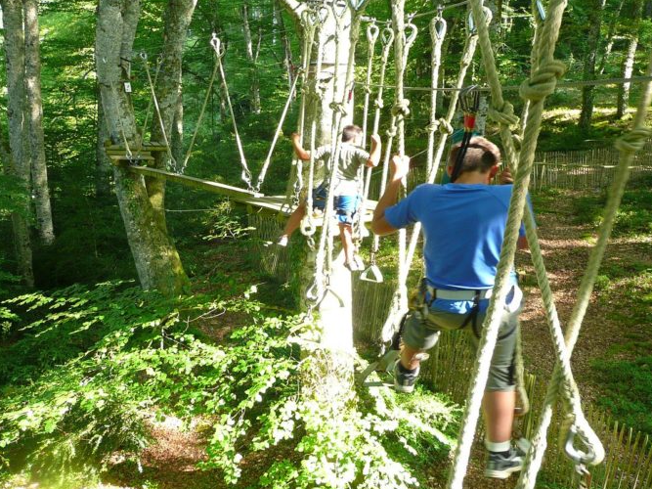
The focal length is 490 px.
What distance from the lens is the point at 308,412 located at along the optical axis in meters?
3.18

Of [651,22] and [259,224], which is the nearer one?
[259,224]

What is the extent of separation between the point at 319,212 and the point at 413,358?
162 cm

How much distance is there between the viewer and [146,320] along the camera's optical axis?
142 inches

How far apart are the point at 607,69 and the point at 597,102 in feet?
5.78

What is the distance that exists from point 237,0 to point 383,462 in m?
11.5

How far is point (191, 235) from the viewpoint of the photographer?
869cm

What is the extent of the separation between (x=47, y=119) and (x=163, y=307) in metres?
7.85

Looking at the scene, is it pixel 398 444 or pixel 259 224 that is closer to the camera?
pixel 398 444

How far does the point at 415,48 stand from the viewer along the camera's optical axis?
962 centimetres

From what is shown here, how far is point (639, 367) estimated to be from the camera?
16.7ft

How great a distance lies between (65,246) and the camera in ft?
22.7

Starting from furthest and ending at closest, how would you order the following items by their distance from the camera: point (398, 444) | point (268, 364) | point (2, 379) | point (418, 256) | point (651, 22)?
1. point (651, 22)
2. point (418, 256)
3. point (2, 379)
4. point (398, 444)
5. point (268, 364)

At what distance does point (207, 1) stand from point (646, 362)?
10.2 metres

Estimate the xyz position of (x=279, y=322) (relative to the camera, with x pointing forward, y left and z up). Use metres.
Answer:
(3.28, 0.32, -0.52)

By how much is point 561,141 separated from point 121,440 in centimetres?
1153

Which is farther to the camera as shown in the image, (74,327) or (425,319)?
(74,327)

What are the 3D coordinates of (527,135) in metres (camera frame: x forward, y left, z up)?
(0.87, -0.36, 0.19)

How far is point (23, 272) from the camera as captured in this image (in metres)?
6.69

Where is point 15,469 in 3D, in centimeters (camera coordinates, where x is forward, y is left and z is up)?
(404, 260, -188)

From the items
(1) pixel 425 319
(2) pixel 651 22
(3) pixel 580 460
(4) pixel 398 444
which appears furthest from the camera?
(2) pixel 651 22

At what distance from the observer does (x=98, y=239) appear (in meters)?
6.97

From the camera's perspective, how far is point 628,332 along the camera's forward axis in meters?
5.84
